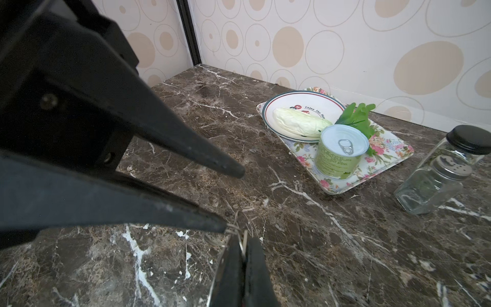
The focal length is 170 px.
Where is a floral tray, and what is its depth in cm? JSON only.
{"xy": [391, 150], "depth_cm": 35.1}
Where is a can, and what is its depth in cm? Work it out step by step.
Pixel: (343, 145)
Opposite edges: (324, 174), (353, 127)
Size in pixels = √((353 − 324)² + (174 − 127)²) = 55 px
Physical size ≈ 9.4 cm
Depth = focal length × physical size / size in pixels = 170 × 9.4 / 55 = 29.1 cm
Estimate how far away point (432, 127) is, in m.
0.416
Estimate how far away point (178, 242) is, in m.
0.266
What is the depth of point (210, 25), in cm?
65.7
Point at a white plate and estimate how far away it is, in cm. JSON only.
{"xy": [317, 105], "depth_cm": 45.4}
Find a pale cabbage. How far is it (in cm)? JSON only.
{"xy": [304, 125], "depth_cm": 35.6}
